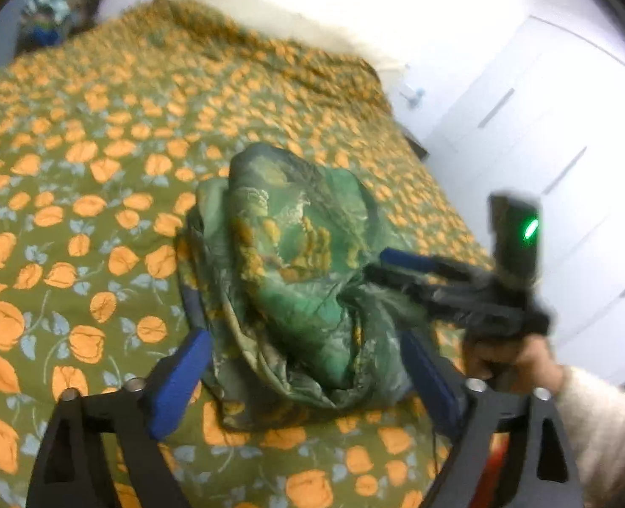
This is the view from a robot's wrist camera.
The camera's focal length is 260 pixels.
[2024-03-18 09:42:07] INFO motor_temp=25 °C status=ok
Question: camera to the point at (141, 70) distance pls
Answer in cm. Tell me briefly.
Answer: About 42.4 centimetres from the camera.

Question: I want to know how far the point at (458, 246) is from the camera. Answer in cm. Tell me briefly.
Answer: It's about 67.6 centimetres away.

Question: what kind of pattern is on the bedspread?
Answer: orange flowers with blue-grey leaves

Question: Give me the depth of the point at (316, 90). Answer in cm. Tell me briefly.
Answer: Approximately 107.8 centimetres.

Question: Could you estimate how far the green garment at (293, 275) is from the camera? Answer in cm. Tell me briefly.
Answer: The camera is 15.9 centimetres from the green garment at (293, 275).

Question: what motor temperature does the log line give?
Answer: the log line gives a motor temperature of 25 °c.

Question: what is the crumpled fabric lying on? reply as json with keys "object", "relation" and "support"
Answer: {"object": "crumpled fabric", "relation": "on", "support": "bed"}

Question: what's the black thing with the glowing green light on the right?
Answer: it's a hand-held gripper device that someone is holding.

